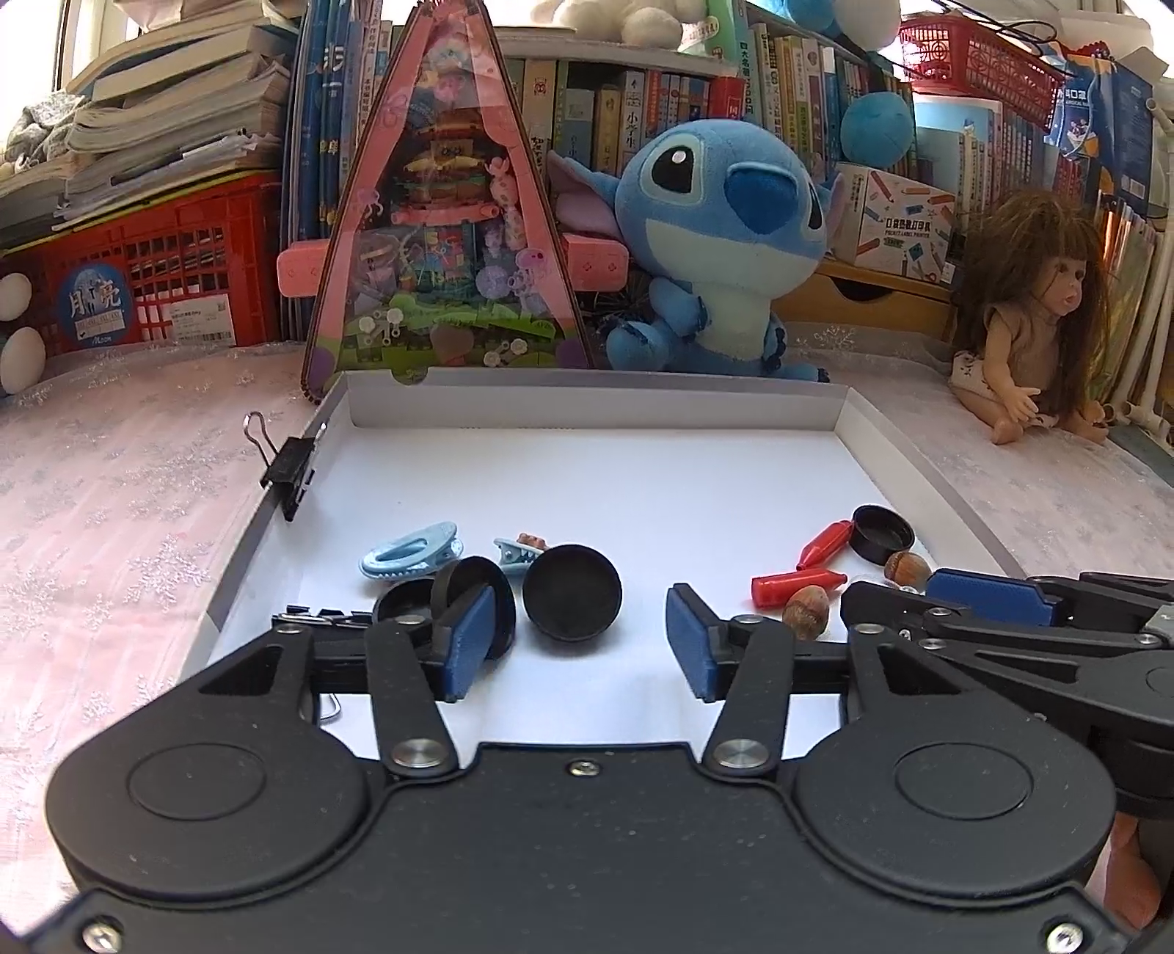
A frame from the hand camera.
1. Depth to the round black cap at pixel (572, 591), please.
Estimated at 7.1 inches.
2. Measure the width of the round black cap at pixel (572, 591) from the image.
My estimate is 1.3 inches.
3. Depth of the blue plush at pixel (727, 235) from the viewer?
It's roughly 11.6 inches from the lens.
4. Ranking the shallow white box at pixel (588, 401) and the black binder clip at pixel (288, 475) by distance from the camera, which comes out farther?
It would be the shallow white box.
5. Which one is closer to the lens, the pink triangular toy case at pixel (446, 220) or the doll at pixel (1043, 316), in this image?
The pink triangular toy case sits closer.
